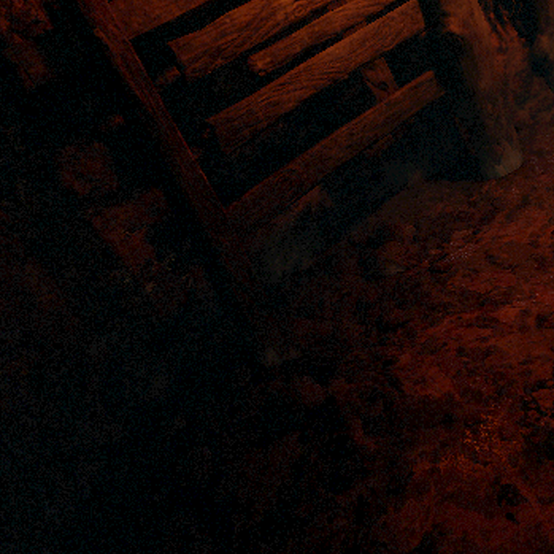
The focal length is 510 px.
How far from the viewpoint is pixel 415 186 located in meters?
4.75

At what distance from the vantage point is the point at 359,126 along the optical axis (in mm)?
3668

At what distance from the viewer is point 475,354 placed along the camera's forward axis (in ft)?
8.63

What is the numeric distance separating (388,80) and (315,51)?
636mm

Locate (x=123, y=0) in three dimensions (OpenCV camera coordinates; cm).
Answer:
(-84, -151, 263)

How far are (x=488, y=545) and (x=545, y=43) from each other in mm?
4216

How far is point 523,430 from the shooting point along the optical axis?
2192 millimetres

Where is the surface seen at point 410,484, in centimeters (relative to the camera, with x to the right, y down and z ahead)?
(55, 85, 219)

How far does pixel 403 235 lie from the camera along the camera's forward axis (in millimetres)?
3981

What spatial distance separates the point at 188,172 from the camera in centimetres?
283

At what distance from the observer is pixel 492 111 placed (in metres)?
4.06

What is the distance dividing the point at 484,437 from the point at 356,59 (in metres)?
2.62

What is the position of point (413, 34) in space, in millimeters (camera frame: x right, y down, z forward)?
(1043, -1868, 3818)

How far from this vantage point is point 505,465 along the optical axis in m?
2.10

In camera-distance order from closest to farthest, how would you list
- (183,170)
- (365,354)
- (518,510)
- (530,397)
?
(518,510)
(530,397)
(183,170)
(365,354)

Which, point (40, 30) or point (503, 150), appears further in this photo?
point (503, 150)

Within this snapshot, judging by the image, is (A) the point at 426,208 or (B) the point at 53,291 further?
(A) the point at 426,208

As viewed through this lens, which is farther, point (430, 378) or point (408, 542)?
point (430, 378)

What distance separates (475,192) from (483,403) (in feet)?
8.10

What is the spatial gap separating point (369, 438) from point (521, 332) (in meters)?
0.96

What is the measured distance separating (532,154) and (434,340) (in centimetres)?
243

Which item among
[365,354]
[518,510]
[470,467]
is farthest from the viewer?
[365,354]

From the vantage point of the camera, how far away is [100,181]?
10.7 feet
